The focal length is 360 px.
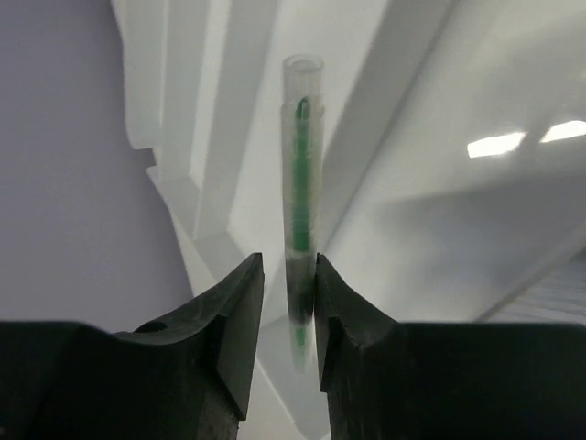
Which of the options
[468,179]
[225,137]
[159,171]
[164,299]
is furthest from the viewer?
[164,299]

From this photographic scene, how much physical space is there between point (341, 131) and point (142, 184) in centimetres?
40.8

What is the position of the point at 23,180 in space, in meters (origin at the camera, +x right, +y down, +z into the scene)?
(-0.319, -0.043, 0.408)

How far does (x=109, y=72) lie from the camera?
18.49 inches

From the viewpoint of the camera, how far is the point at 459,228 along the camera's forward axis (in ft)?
0.50

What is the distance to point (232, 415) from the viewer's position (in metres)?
0.09

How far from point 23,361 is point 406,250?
0.16 metres

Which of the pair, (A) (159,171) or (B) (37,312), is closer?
(A) (159,171)

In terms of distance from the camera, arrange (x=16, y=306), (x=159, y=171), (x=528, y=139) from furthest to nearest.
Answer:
(x=16, y=306), (x=159, y=171), (x=528, y=139)

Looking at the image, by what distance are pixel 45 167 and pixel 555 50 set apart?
0.49 m

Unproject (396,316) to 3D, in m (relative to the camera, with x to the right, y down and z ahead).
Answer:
(0.051, 0.053, 0.193)

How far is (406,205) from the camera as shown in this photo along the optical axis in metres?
0.17

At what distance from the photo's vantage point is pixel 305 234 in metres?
0.13

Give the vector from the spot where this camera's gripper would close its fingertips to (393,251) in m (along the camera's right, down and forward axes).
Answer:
(0.053, -0.002, 0.034)

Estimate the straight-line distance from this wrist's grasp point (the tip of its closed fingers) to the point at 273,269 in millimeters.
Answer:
133

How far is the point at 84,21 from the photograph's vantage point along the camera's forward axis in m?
0.46

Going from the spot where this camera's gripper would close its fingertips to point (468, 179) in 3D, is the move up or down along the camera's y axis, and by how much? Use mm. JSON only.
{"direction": "up", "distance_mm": 34}

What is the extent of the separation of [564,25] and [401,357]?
126mm

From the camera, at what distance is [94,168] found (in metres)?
0.45

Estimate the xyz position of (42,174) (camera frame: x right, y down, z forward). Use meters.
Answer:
(-0.305, -0.050, 0.419)

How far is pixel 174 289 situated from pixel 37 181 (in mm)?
210

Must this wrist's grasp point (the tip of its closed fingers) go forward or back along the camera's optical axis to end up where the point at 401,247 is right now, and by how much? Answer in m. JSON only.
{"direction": "forward", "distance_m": 0.029}

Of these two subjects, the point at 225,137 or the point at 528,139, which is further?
the point at 225,137

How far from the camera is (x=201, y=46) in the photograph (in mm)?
275

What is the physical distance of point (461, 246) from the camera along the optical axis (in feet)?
0.50

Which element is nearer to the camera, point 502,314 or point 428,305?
point 502,314

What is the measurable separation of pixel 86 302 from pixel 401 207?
42.1 centimetres
